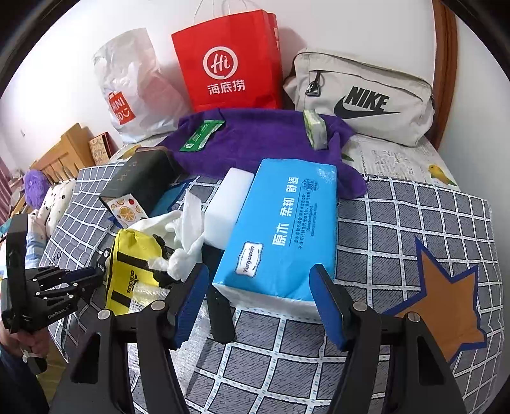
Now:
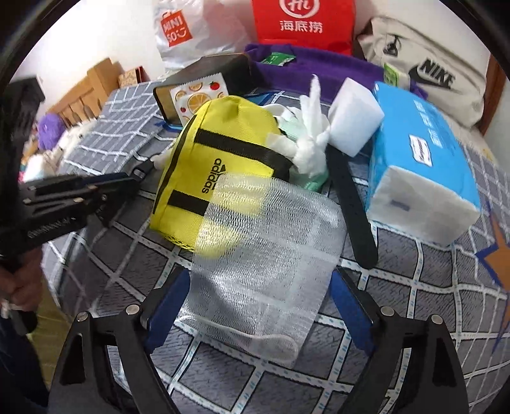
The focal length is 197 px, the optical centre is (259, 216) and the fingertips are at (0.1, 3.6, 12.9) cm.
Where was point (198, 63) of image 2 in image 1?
[127, 165]
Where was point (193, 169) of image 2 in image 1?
[121, 277]
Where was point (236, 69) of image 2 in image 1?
[154, 169]
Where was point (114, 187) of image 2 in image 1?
[88, 282]
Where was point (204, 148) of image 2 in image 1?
[123, 264]
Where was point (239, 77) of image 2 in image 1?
[161, 172]
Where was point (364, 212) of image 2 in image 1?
[227, 302]
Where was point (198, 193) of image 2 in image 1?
[125, 292]
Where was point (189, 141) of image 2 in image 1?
[115, 259]
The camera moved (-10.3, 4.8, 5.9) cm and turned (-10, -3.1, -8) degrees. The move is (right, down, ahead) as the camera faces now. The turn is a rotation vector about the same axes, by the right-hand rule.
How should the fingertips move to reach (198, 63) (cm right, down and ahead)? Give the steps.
Match in image 1: (127, 165)
Lens distortion: too large to triangulate
Depth ≈ 19.4 cm
Right of the camera ≈ -8.1 cm
Down from the camera ≈ -20.5 cm
From the fingertips = (right, down, depth) − fingertips = (-8.1, -20.5, 19.4) − (0.1, 3.6, 12.9) = (-8.2, -24.1, 6.5) cm
Between the fingers? no
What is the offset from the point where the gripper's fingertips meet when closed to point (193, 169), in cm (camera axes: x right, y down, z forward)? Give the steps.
Match in image 1: (121, 277)
Lens distortion: too large to triangulate
Depth ≈ 12.8 cm
Right of the camera ≈ -4.6 cm
Down from the camera ≈ -3.3 cm
From the fingertips = (right, down, depth) − fingertips = (-4.6, -3.3, 12.8) − (0.1, 3.6, 12.9) = (-4.7, -6.9, -0.1) cm
Between the fingers? no
